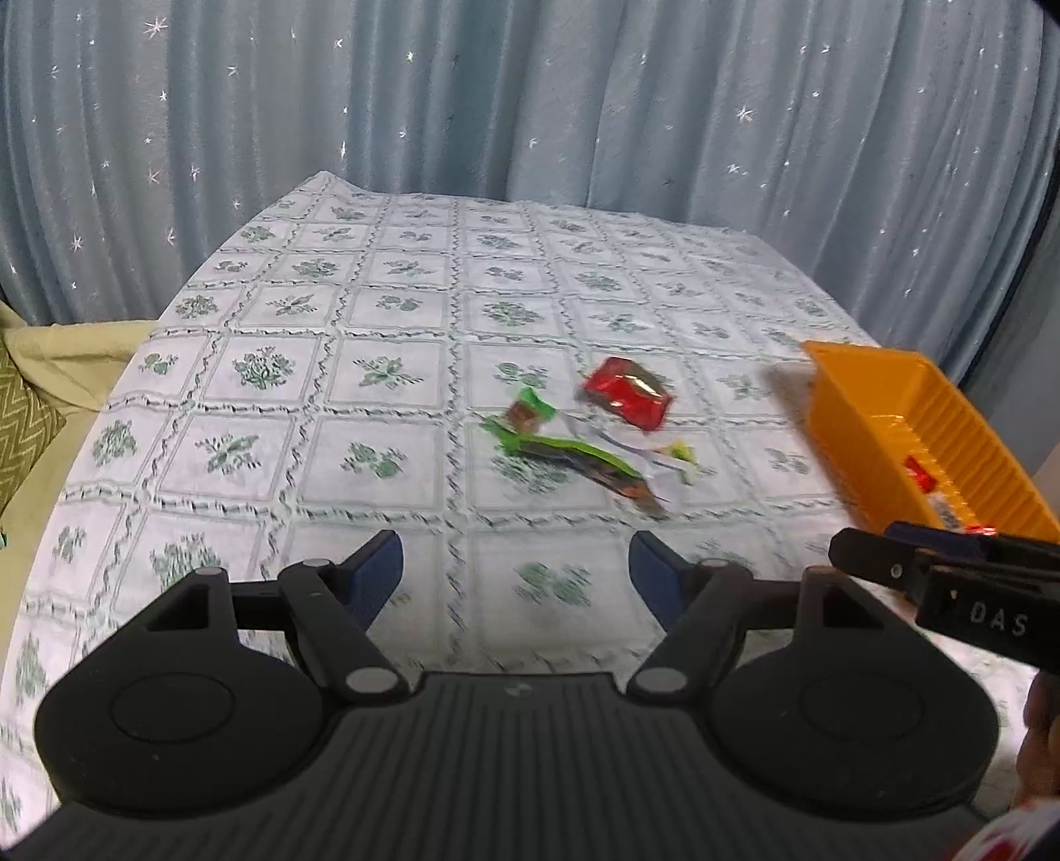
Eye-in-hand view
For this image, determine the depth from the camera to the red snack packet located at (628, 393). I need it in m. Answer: about 0.345 metres
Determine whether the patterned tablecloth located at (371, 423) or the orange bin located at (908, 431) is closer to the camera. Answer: the patterned tablecloth
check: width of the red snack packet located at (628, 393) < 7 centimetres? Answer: yes
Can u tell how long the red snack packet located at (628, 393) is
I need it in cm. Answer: about 6.1 centimetres
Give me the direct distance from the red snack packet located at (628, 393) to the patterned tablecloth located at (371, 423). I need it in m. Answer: about 0.178 metres
